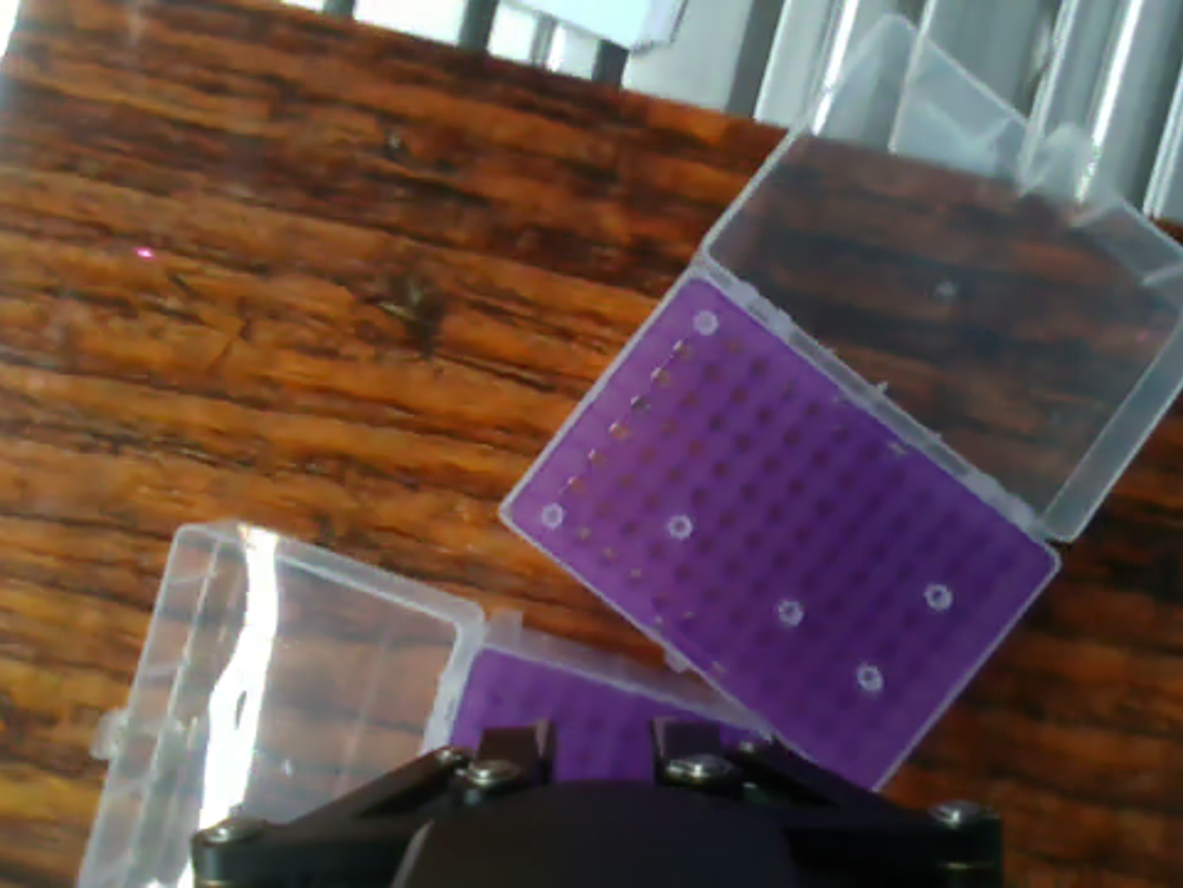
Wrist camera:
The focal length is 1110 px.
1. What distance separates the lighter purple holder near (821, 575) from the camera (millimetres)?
about 285 millimetres
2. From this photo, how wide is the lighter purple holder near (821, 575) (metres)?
about 0.079 metres
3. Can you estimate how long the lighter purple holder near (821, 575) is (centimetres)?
about 12.0 centimetres
